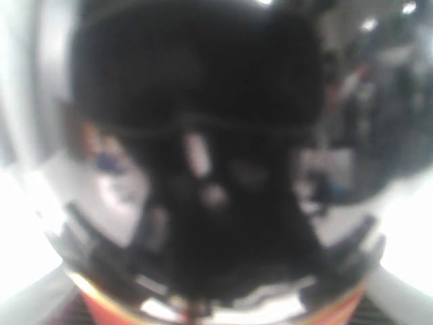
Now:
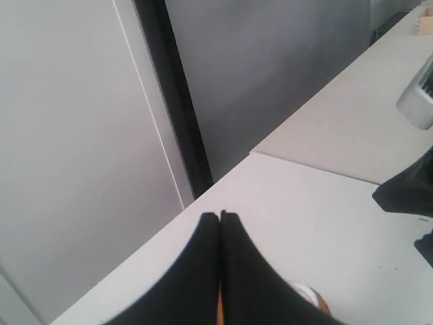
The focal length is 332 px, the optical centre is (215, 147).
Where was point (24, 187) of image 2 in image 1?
out of view
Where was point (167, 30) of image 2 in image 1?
out of view
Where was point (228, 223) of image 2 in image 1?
on the gripper
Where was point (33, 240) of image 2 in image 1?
out of view
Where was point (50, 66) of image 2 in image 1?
out of view
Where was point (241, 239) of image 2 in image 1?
on the gripper
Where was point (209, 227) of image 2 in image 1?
on the gripper
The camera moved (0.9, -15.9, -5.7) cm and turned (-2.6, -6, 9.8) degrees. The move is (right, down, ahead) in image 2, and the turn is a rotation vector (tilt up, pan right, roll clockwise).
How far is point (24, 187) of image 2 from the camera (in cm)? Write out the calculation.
In image 1: out of view, so can't triangulate
Depth ≈ 82.4 cm
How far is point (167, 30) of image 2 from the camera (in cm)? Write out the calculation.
In image 1: out of view, so can't triangulate
Depth ≈ 95.1 cm
